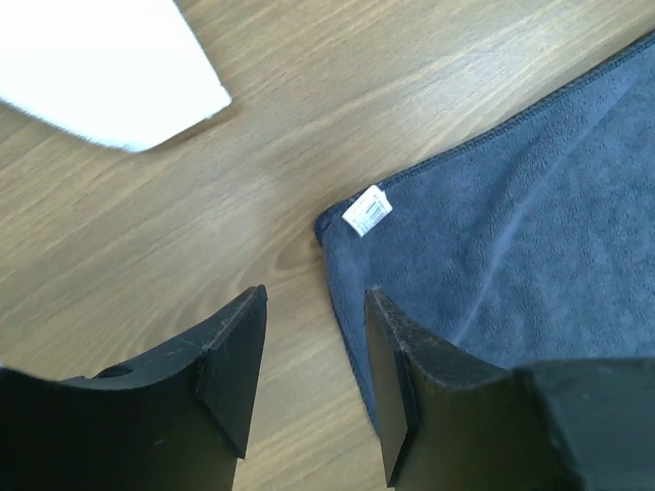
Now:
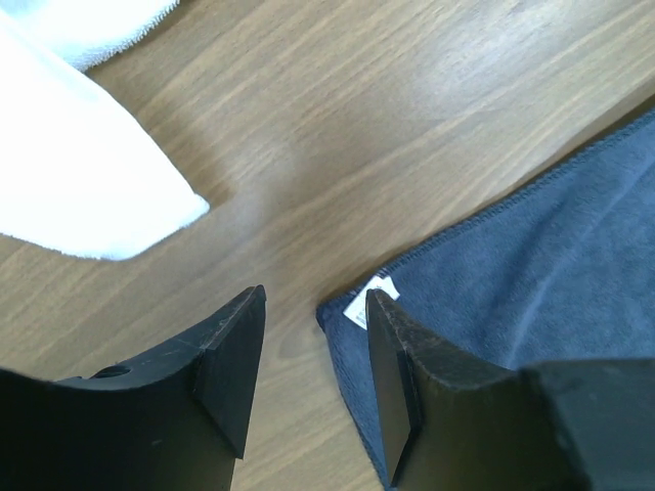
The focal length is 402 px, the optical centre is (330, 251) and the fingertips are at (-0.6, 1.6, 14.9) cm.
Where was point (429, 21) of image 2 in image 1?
out of view
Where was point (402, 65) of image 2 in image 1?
[406, 6]
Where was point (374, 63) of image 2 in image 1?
[381, 2]
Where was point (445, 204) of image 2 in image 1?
[437, 132]
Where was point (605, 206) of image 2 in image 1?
[574, 138]
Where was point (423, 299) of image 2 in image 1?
[412, 219]
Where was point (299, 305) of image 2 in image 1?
[299, 217]
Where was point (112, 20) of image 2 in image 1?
out of view
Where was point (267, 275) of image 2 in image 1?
[273, 186]
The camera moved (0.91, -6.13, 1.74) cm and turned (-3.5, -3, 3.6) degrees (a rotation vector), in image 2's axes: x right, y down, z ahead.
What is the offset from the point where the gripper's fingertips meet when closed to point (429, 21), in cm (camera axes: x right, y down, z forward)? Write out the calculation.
Same point in image 1: out of view, so can't triangulate
Depth ≈ 18.4 cm
Right of the camera = (x - centre x) · depth / focal length = (429 - 330) · 18.4 / 402 = 4.5 cm
Down from the camera = (y - centre y) · depth / focal length = (21 - 251) · 18.4 / 402 = -10.5 cm
Offset = (right, down, depth) - fingertips = (4.5, -10.5, 18.4) - (-0.6, 1.6, 14.9) = (5.1, -12.1, 3.5) cm
Between the fingers? no
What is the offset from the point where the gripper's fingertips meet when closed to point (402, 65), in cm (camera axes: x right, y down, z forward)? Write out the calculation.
Same point in image 1: (406, 6)
Lens distortion: small
Corrected for the turn = (406, 6) rotated by (3.5, 3, -3.6) degrees = (414, -37)
Disparity in y = -37 - 65 = -102 px
Pixels from centre = -37 - 251 = -288 px
Depth = (focal length · move down - pixels from centre · move ahead) / disparity = (402 · (-6.13) - (-288) · 1.74) / (-102) = (-2464.26 - (-501.12)) / (-102) = -1963.14 / (-102) = 19.2 cm
Right of the camera = (x - centre x) · depth / focal length = (402 - 330) · 19.2 / 402 = 3.4 cm
Down from the camera = (y - centre y) · depth / focal length = (65 - 251) · 19.2 / 402 = -8.9 cm
Offset = (right, down, depth) - fingertips = (3.4, -8.9, 19.2) - (-0.6, 1.6, 14.9) = (4.0, -10.5, 4.3) cm
Between the fingers? no
